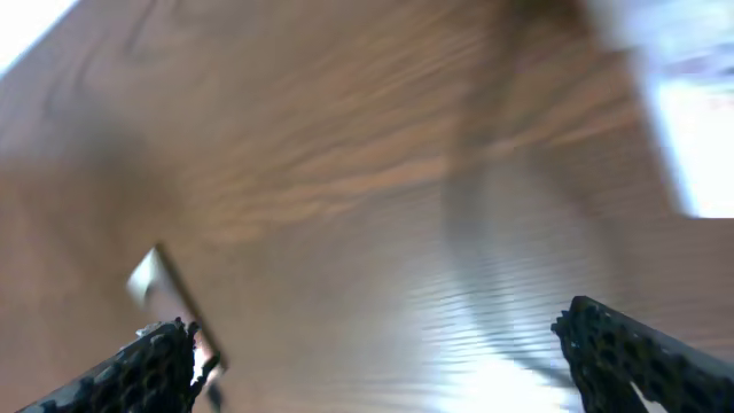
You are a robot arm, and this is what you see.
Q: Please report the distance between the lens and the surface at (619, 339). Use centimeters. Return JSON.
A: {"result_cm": 7.4}
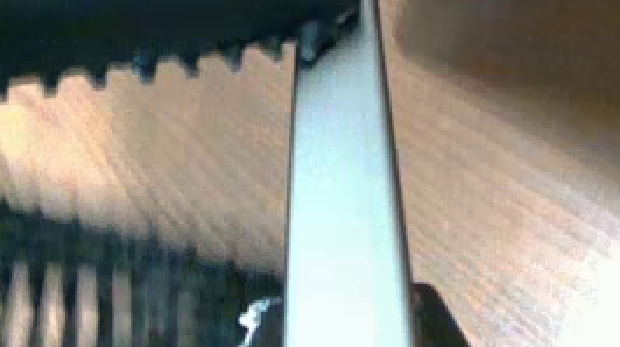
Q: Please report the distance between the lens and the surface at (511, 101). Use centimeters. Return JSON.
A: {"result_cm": 17.2}
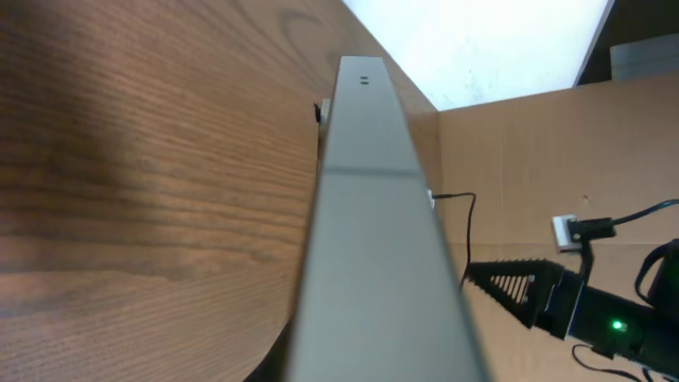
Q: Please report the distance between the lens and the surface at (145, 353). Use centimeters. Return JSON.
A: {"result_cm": 21.2}
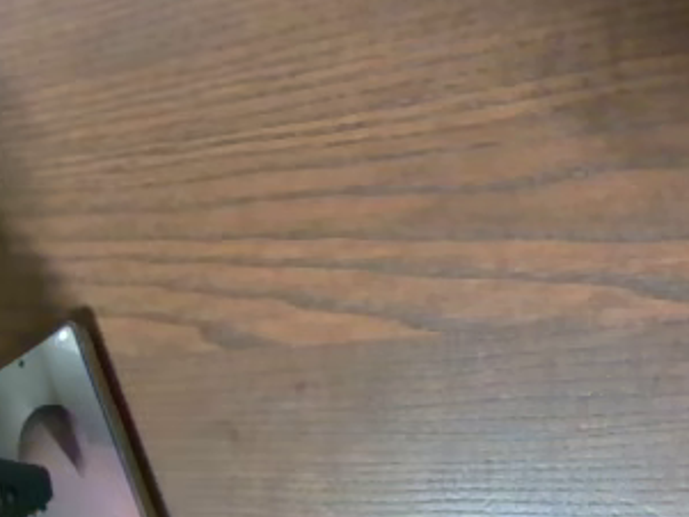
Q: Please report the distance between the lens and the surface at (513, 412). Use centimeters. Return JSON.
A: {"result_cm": 26.7}
